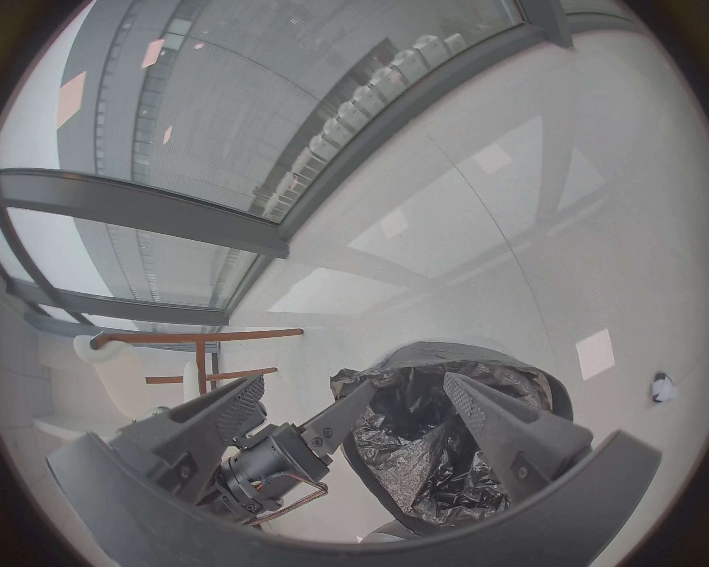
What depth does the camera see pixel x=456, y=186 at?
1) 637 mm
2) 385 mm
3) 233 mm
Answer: 2) 385 mm
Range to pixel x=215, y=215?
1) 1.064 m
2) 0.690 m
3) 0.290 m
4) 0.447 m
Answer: 2) 0.690 m
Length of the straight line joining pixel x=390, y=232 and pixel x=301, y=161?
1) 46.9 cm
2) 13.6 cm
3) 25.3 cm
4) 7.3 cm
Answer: 1) 46.9 cm
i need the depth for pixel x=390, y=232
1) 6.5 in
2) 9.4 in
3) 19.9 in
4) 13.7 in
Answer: 3) 19.9 in
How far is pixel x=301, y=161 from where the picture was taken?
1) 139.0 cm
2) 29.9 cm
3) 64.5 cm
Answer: 3) 64.5 cm
